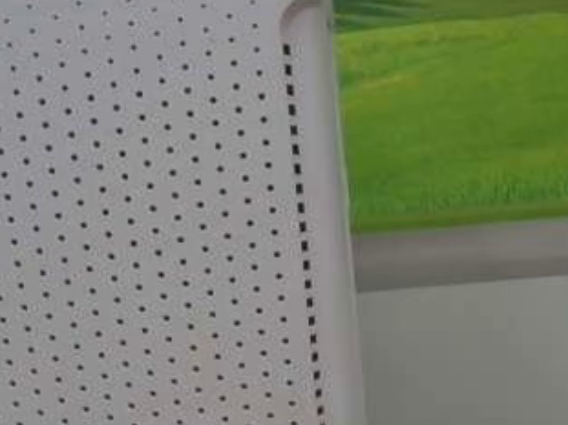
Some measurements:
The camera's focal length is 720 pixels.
the point at (377, 278) behind the point at (55, 165) (depth): 0.499 meters
camera range to the point at (280, 66): 0.514 meters
the point at (22, 112) range from camera: 0.536 meters
the point at (439, 134) observed depth: 1.010 meters
depth of the point at (546, 212): 0.996 meters
depth to the point at (473, 22): 0.996 meters
